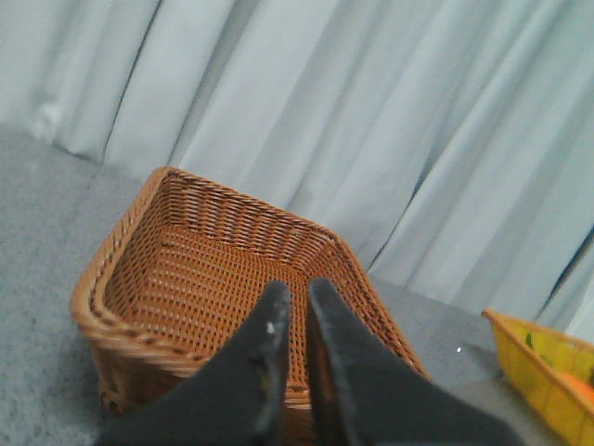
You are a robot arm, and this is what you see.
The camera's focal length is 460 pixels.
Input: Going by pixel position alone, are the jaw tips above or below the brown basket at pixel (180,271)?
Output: The jaw tips appear below the brown basket at pixel (180,271) in the photo.
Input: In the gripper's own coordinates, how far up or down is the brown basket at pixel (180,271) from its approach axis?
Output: The gripper's vertical error to the brown basket at pixel (180,271), expressed in its own frame, is 13.9 cm down.
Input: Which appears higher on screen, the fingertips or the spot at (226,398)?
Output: In the photo, the fingertips appear higher than the spot at (226,398).
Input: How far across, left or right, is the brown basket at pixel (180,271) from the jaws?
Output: Roughly 10.6 cm left for the brown basket at pixel (180,271).
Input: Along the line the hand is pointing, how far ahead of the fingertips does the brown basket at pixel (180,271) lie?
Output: Something like 28.6 cm.
